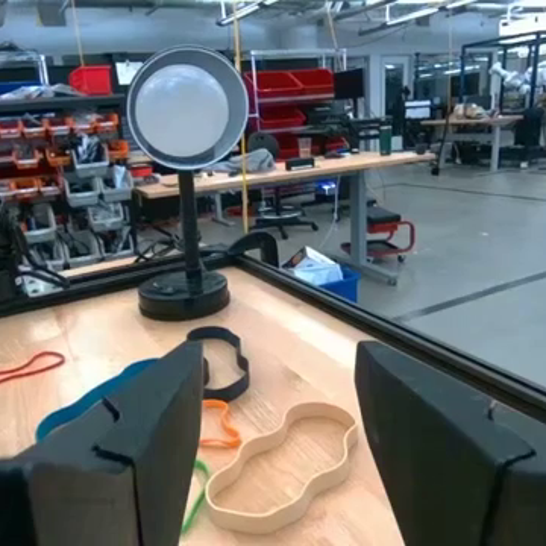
**Question:** How far above or below the gripper's pointing line is the desk lamp seen at [188, 93] in the wrist camera image?
[A] 53 mm down [B] 53 mm up
**Answer:** B

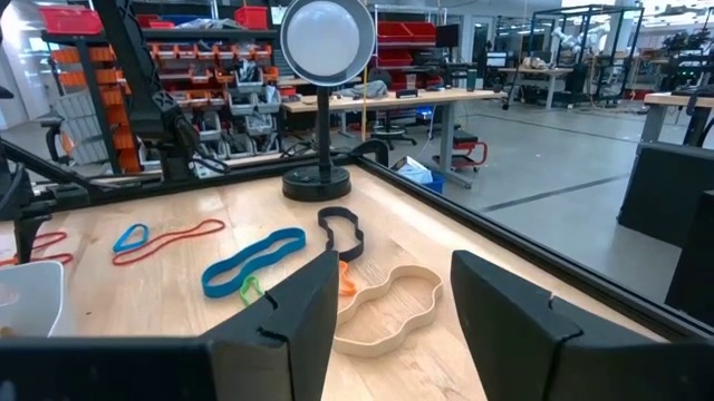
**Question:** How far above or below the gripper's pointing line is the desk lamp seen at [326, 27] in the wrist camera image?
[A] 103 mm down [B] 103 mm up
**Answer:** B

